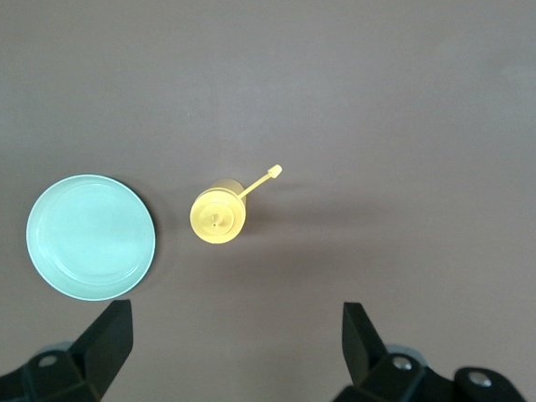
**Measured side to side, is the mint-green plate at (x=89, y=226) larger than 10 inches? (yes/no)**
No

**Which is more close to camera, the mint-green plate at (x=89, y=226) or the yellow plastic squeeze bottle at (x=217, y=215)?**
The yellow plastic squeeze bottle

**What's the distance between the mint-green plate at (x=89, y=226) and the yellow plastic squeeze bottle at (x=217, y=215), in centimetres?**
28.4 centimetres

